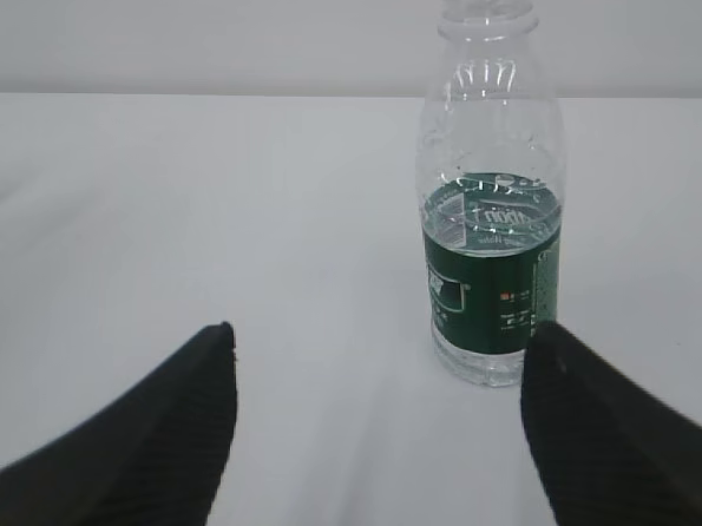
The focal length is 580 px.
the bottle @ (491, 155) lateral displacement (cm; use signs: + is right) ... +4.4
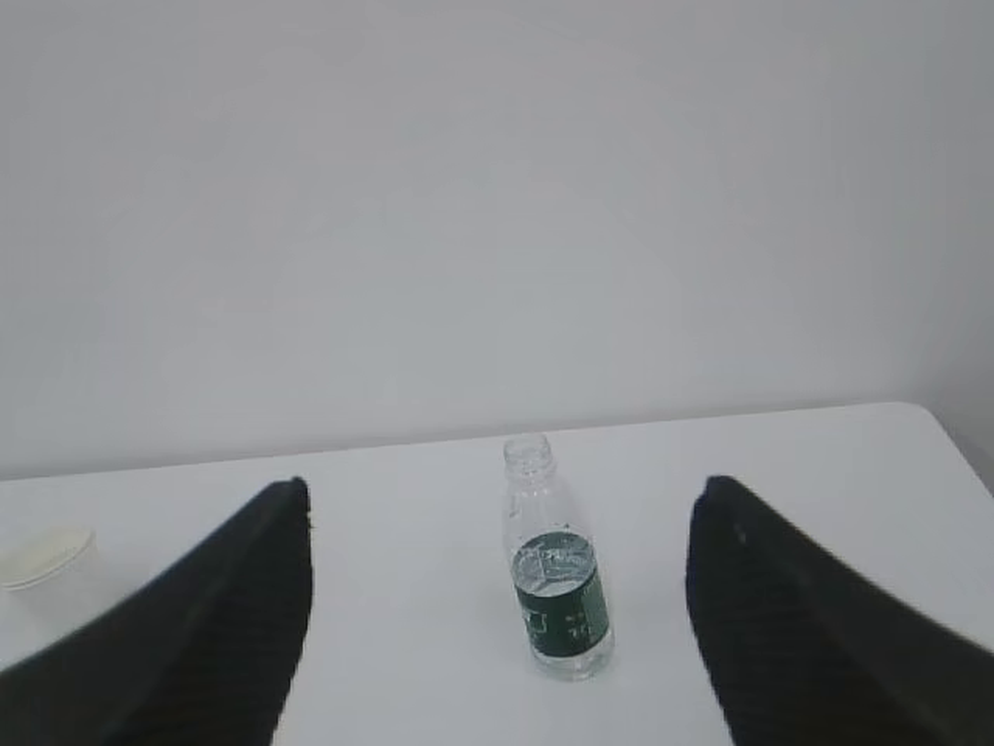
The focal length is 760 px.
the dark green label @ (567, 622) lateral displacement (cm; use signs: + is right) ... +5.1
